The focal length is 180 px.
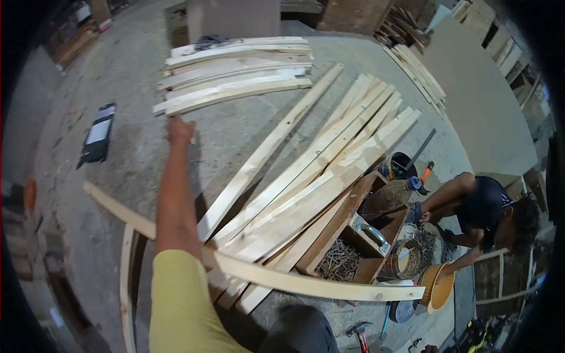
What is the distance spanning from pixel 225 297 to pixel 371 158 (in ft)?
1.916

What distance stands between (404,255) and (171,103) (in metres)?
0.930

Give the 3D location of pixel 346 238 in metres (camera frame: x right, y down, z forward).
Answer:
(0.185, 0.172, 0.488)

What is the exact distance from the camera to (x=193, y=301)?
16.4 centimetres

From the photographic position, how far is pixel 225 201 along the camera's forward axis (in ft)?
1.370

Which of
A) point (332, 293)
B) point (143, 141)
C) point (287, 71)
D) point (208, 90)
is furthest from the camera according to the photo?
point (287, 71)

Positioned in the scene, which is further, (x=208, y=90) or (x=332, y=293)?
(x=208, y=90)

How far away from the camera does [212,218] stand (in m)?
0.398

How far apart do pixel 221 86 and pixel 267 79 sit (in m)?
0.177

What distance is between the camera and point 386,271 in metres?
0.419

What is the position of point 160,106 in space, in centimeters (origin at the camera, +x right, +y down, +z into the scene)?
(-44.2, -26.5, 51.9)

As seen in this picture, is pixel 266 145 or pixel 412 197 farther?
pixel 412 197

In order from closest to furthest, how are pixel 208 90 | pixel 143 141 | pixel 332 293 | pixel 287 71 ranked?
pixel 332 293 < pixel 143 141 < pixel 208 90 < pixel 287 71

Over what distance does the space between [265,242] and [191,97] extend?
533 mm

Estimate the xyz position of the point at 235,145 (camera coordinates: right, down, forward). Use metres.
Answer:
(-0.143, -0.104, 0.544)

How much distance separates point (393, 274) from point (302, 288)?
0.274 meters

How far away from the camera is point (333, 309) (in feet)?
1.454

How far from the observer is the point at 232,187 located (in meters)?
0.435

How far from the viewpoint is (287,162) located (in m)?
0.552

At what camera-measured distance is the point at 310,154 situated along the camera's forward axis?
1.754 feet

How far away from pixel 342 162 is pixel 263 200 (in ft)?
0.834

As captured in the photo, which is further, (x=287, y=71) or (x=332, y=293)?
(x=287, y=71)

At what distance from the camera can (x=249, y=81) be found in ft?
1.967
